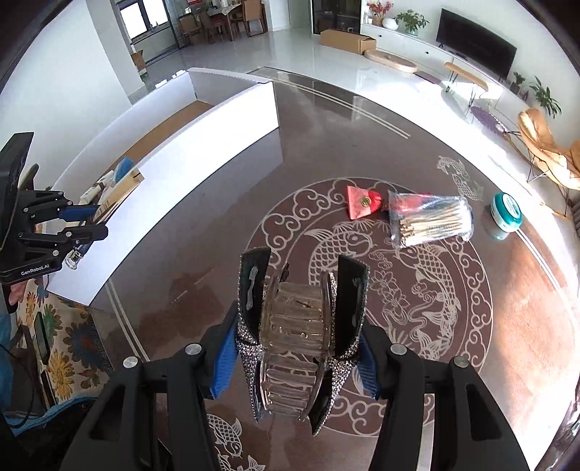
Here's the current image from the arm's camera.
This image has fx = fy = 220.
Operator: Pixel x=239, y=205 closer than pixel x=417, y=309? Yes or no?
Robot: No.
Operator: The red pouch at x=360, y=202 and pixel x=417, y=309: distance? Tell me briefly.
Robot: I'd say 160 mm.
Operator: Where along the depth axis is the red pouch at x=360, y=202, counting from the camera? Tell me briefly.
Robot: It's 288 mm away.
